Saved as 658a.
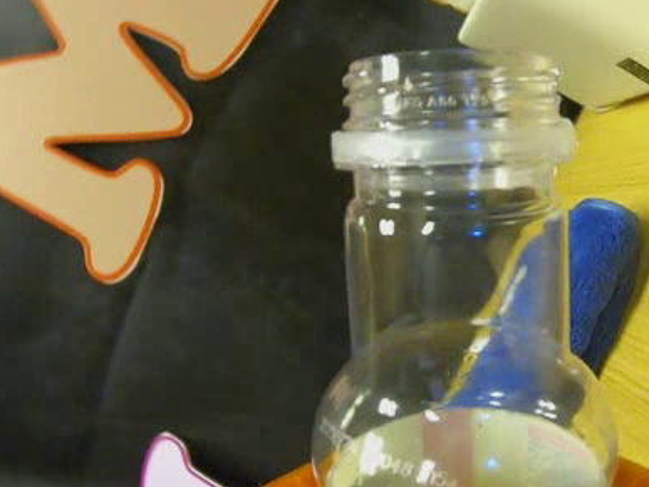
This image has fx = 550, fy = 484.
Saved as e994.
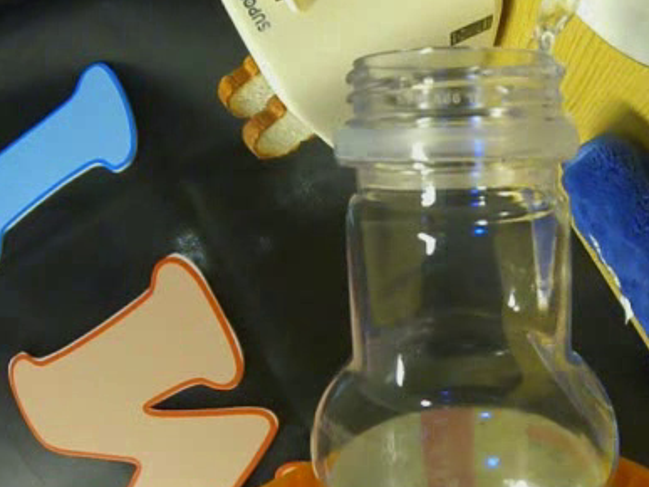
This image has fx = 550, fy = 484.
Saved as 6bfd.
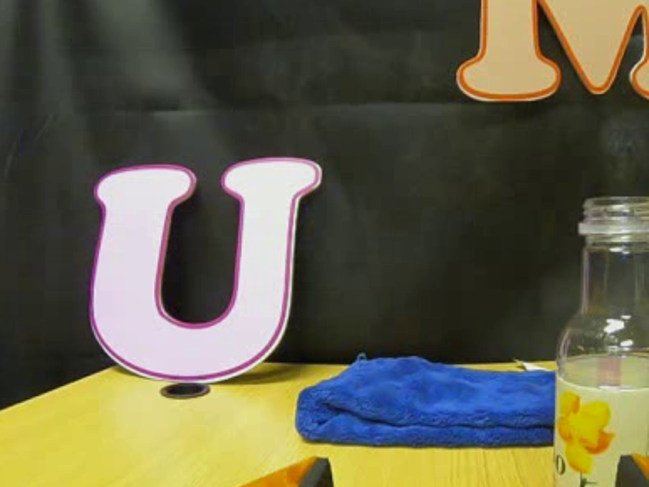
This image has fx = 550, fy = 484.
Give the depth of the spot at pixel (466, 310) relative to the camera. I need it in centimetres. 58.3 centimeters
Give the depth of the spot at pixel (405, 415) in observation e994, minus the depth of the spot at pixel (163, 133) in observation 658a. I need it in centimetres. -38.2 centimeters
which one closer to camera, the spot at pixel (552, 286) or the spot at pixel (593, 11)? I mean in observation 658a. the spot at pixel (552, 286)
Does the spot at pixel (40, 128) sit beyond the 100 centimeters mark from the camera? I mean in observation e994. no
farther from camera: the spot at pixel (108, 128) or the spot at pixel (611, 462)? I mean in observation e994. the spot at pixel (108, 128)
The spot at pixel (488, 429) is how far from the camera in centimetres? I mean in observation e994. 7.9 centimeters
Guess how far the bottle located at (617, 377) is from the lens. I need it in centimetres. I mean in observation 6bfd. 18.1 centimeters
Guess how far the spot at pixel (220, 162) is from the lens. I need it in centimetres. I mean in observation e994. 54.4 centimeters
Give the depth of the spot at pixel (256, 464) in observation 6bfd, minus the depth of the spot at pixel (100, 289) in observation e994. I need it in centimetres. -18.9 centimeters
